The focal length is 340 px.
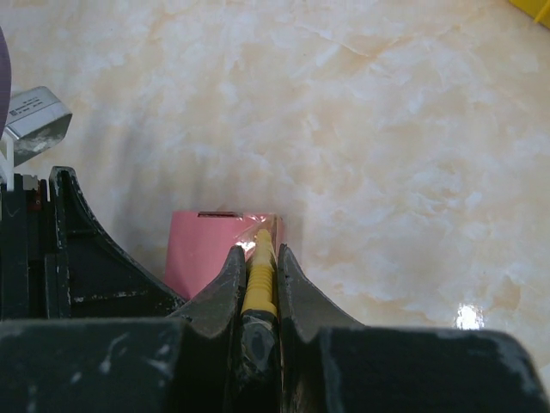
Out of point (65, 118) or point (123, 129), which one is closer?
point (65, 118)

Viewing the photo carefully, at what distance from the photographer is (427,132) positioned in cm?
24.8

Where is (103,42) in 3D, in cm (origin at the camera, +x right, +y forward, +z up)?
(-17.3, 33.7, 16.8)

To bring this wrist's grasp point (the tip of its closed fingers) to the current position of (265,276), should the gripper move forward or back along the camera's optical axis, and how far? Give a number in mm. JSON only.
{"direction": "back", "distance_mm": 34}

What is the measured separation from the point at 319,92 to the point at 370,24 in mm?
72

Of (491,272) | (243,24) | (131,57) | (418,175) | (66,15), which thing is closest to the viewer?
(491,272)

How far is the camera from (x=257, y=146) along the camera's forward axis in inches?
10.83

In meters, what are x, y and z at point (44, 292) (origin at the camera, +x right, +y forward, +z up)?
(-0.116, 0.167, -0.042)

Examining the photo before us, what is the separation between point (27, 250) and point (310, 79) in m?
0.228

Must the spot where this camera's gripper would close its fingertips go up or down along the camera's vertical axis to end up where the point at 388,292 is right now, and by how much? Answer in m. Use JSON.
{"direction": "down", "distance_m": 0.037}

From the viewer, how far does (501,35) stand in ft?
0.823

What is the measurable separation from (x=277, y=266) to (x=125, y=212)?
0.212m

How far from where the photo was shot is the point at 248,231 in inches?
9.14

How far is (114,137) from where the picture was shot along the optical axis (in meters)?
0.309

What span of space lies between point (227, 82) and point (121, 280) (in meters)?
0.187

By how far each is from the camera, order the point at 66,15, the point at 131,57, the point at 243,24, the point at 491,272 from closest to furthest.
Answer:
the point at 491,272, the point at 243,24, the point at 131,57, the point at 66,15

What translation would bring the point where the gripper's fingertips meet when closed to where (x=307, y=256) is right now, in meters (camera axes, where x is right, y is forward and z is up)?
(0.027, 0.099, -0.015)

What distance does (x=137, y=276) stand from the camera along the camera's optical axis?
20.8 centimetres

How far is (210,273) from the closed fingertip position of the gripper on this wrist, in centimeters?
9.7

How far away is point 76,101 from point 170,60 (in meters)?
0.104

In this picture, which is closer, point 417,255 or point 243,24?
point 417,255

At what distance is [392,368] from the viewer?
1.24 inches

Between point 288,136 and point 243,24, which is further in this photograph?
point 243,24

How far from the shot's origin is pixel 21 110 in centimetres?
20.0

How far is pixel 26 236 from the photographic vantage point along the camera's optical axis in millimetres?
167

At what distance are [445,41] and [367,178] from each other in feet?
0.412

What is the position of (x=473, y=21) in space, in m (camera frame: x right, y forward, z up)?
(0.153, 0.258, 0.145)
